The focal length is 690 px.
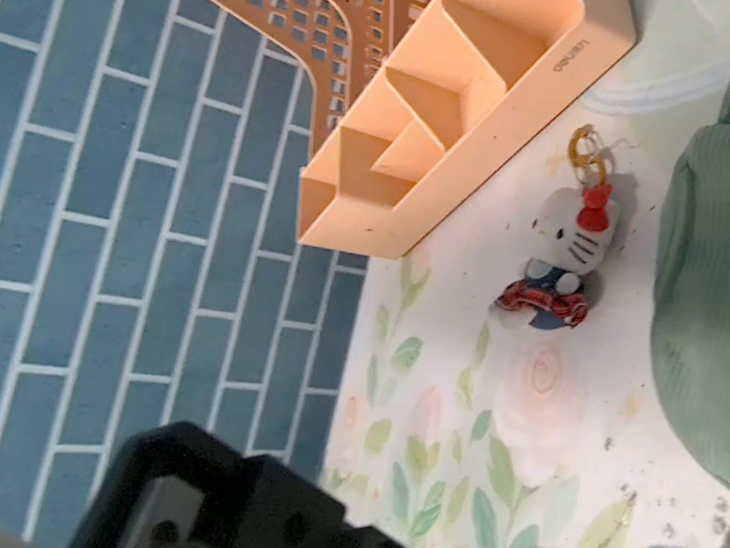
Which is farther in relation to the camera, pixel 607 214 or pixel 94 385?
pixel 94 385

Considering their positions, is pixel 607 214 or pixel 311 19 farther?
pixel 311 19

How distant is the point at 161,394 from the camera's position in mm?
770

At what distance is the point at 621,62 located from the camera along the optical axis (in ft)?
1.311

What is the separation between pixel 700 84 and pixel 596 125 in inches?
3.40

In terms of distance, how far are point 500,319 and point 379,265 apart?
0.776 feet

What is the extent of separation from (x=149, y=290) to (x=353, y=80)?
28.4 cm

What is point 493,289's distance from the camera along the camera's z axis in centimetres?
49.6

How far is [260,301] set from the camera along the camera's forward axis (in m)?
0.791

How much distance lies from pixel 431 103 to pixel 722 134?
27.0 cm

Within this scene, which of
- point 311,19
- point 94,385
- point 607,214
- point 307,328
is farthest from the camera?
point 307,328

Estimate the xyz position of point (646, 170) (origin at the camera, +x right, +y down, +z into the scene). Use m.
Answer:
(0.160, -0.053, 0.366)

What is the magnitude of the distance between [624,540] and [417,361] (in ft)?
0.872

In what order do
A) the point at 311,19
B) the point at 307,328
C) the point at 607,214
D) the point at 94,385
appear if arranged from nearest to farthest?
1. the point at 607,214
2. the point at 311,19
3. the point at 94,385
4. the point at 307,328

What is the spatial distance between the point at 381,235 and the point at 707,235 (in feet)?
1.164

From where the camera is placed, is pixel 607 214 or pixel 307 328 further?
pixel 307 328

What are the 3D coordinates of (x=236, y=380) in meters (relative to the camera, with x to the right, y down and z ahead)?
(-0.118, 0.097, 0.796)

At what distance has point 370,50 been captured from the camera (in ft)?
2.037

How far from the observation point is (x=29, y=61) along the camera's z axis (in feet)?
2.252

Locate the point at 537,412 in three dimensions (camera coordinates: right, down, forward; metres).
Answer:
(0.108, 0.080, 0.426)

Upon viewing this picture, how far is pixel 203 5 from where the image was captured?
72.5 cm

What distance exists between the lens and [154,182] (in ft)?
2.412

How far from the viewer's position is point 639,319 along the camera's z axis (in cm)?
35.4
